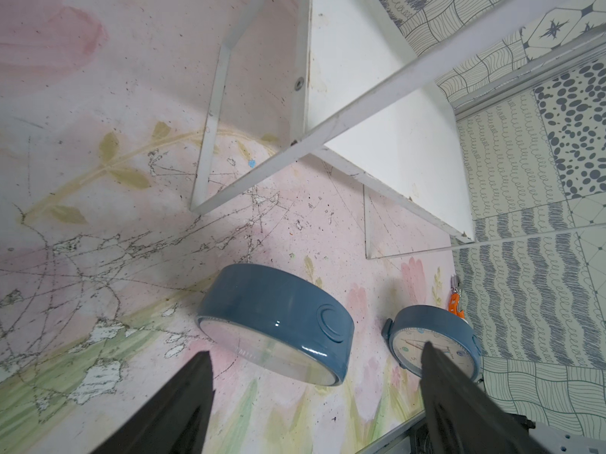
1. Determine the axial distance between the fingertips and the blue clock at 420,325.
19.6 cm more.
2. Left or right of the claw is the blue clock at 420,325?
Right for the blue clock at 420,325.
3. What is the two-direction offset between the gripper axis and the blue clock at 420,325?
It's 14.4 cm right and 19.8 cm down.
